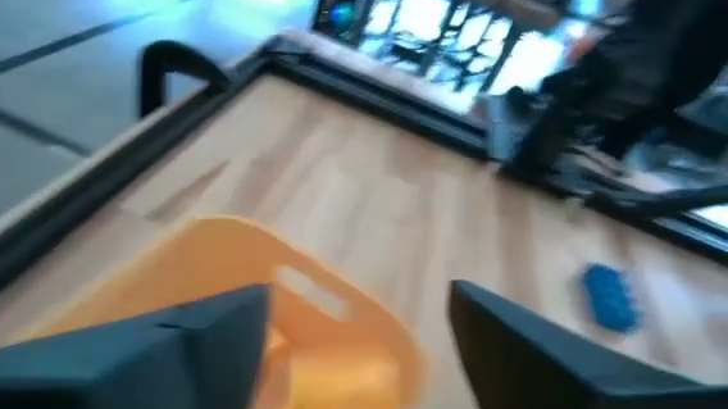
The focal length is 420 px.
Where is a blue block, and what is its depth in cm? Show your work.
Pixel: (615, 313)
Endpoints: (596, 264), (622, 332)
Size in pixels = √((622 − 596)² + (332 − 264)²) = 73 px
Actual size ≈ 6.6 cm
Distance = focal length × actual size ÷ size in pixels = 420 × 6.6 ÷ 73 = 38.0 cm
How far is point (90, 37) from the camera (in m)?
2.088
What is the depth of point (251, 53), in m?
0.517
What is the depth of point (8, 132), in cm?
149.0
